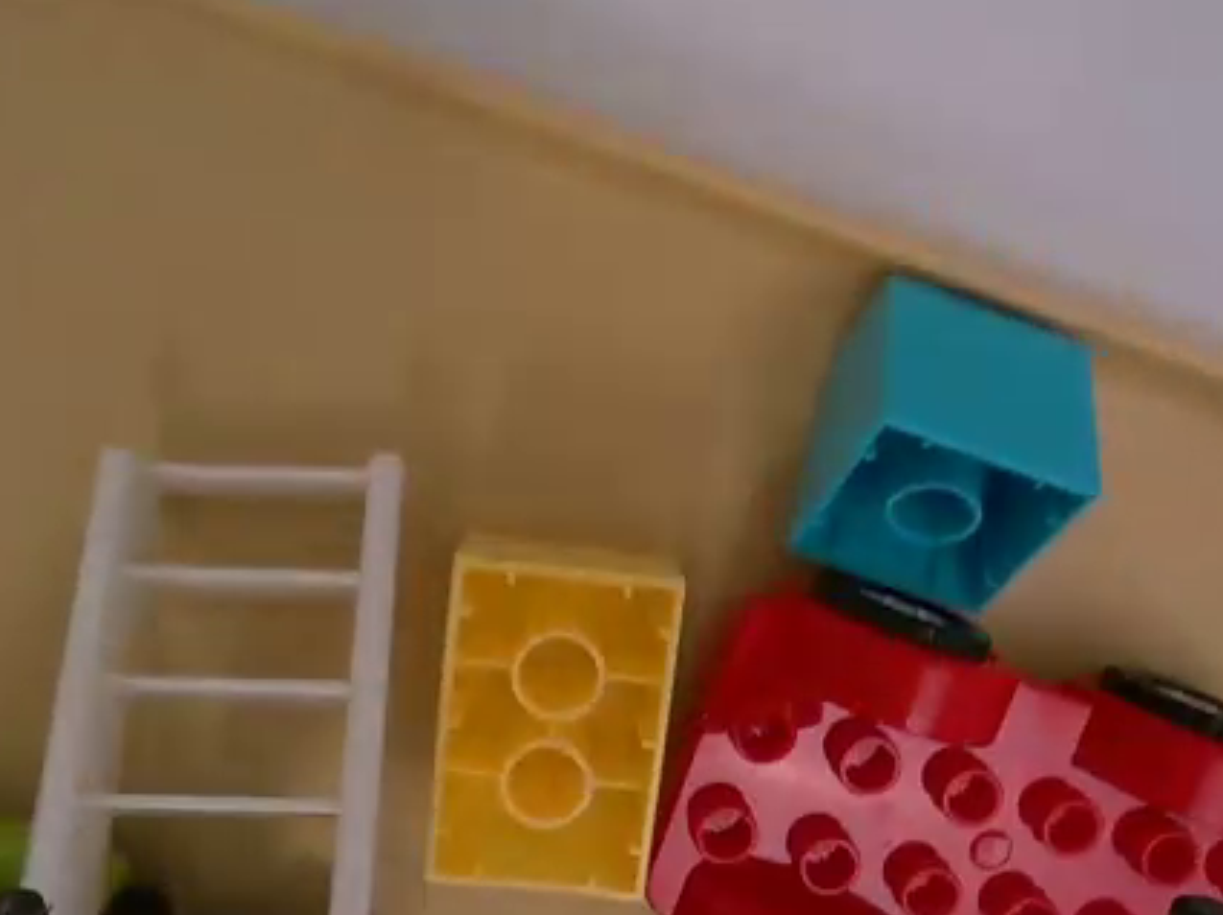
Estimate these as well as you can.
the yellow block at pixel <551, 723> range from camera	6.5in
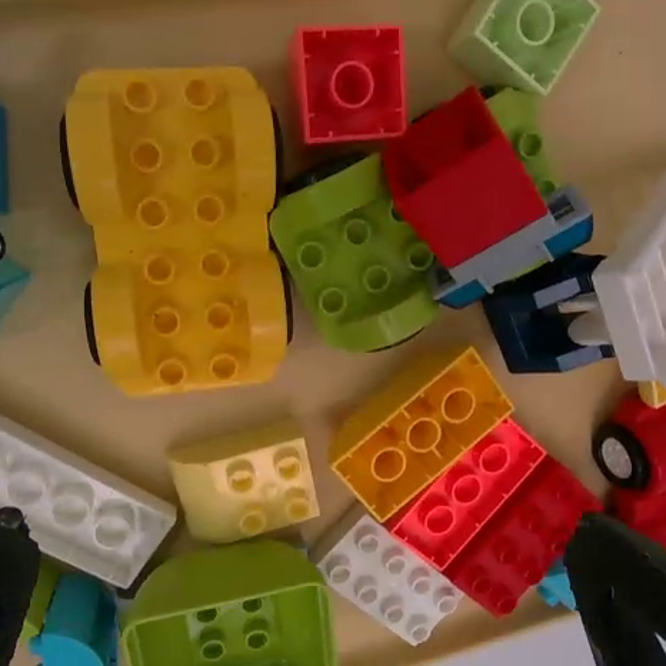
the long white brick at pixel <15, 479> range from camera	7.1in
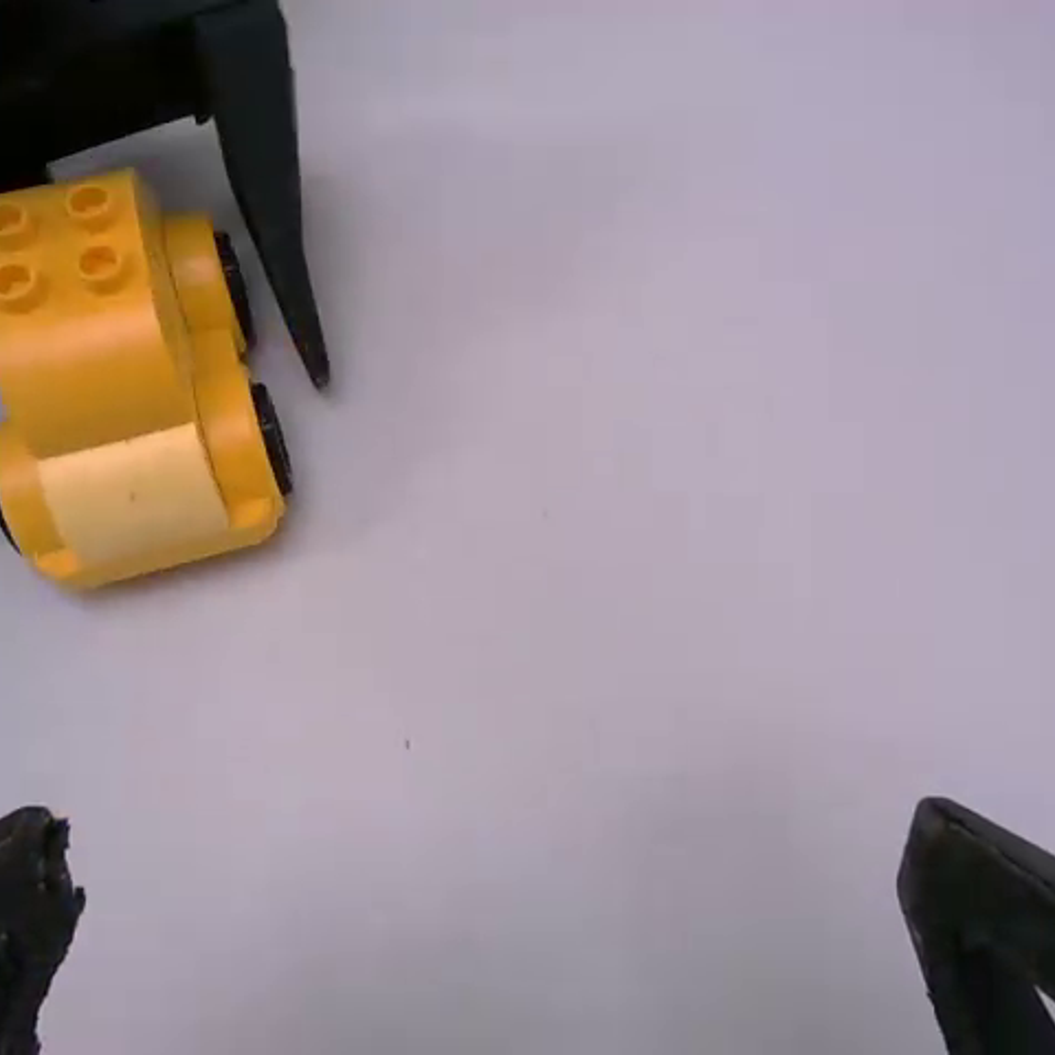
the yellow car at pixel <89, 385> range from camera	6.4in
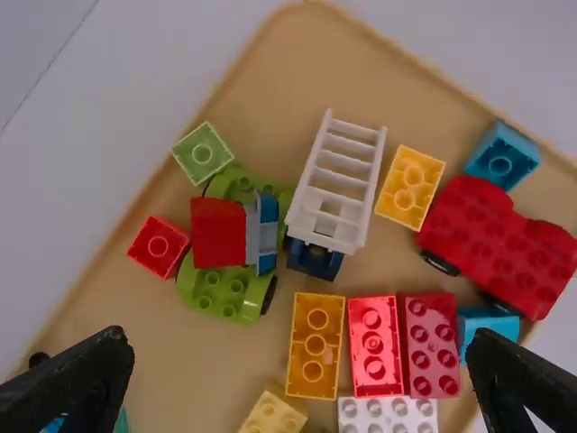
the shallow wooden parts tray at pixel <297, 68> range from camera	10.1in
